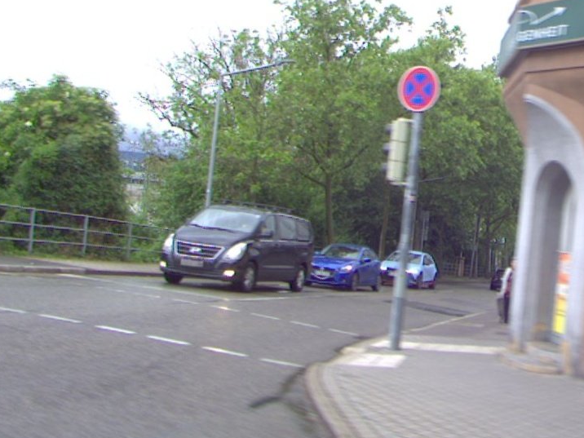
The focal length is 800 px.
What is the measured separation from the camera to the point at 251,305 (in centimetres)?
1556

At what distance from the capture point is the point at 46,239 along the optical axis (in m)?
22.5

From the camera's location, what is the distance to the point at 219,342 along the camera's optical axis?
10.4 meters

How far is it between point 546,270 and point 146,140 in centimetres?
3332

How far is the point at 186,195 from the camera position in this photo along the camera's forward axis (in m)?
33.7

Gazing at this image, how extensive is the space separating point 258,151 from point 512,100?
50.8 feet

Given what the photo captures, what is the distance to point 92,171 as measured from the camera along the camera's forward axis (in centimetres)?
2321

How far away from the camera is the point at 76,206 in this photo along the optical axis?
22628 millimetres

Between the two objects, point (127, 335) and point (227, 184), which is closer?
point (127, 335)

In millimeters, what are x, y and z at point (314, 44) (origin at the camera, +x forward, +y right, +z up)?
(33418, 1028, 6755)

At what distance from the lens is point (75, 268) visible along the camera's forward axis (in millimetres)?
18437

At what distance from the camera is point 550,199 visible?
10.1 m

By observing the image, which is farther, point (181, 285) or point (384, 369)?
point (181, 285)

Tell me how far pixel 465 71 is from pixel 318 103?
553 inches

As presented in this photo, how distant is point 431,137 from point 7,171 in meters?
17.8

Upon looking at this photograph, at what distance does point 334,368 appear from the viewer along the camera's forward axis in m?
8.81

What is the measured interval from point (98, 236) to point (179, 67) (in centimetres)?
2030

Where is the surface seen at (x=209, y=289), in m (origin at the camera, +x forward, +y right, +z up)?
(18.45, -1.69, -1.49)

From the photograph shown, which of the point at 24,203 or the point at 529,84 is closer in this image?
the point at 529,84

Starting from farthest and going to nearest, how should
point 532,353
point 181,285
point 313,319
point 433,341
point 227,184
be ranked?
point 227,184 → point 181,285 → point 313,319 → point 433,341 → point 532,353

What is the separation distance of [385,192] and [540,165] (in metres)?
37.5

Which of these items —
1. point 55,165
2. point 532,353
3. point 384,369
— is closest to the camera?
point 384,369

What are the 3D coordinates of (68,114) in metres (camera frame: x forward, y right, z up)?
(23.17, -5.58, 2.60)
